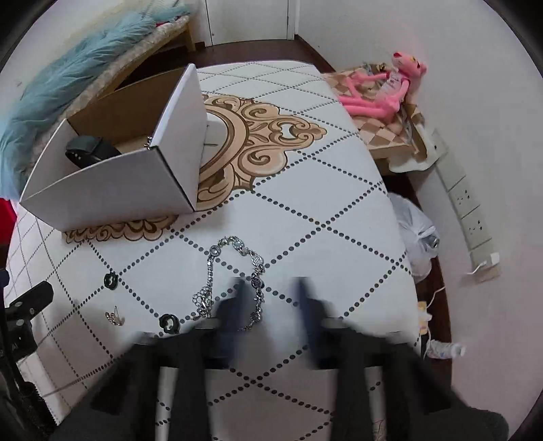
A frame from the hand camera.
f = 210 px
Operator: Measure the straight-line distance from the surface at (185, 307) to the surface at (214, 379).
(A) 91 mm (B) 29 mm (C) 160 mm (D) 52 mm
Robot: (D)
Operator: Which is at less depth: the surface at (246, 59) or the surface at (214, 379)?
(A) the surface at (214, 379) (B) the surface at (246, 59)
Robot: (A)
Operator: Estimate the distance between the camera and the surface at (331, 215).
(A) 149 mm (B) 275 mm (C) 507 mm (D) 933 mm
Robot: (A)
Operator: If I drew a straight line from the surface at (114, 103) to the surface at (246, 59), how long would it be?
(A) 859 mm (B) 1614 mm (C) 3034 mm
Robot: (B)
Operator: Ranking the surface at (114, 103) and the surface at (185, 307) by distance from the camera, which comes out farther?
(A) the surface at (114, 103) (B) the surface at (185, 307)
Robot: (A)
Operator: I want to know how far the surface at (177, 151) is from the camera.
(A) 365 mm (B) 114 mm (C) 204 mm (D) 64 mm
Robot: (B)
